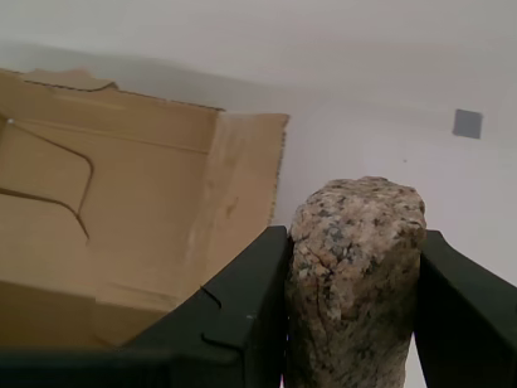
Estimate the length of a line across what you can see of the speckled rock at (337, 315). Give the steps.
True size ≈ 2.5 cm
Opposite edges: (288, 311), (413, 323)
Size in the image = √((413 − 288)² + (323 − 311)²) = 126 px
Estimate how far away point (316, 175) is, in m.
0.43
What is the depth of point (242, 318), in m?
0.07
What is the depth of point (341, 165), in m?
0.44
